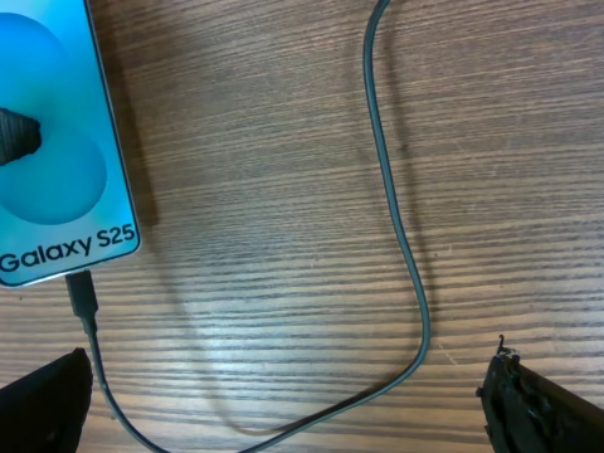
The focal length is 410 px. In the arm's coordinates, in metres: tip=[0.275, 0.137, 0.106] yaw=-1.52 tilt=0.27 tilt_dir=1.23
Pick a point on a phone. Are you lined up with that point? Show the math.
Phone: pixel (5, 50)
Spot straight below the gripper: (347, 222)
Offset right in the picture ~ -0.151 m
Offset up in the picture ~ 0.079 m
Picture right, in the arm's axes = (cos(yaw), sin(yaw)) = (cos(-1.52), sin(-1.52)) = (0.051, -0.999)
Picture up, in the arm's axes = (-sin(yaw), cos(yaw)) = (0.999, 0.051)
Move = offset right * picture right + offset up * picture up = -0.151 * (0.051, -0.999) + 0.079 * (0.999, 0.051) = (0.071, 0.155) m
New position = tip + move = (0.275, 0.137) + (0.071, 0.155) = (0.346, 0.292) m
Distance to move = sqrt(0.071**2 + 0.155**2) = 0.170 m
Lined up (within 0.02 m)? 0.170 >= 0.02, so no
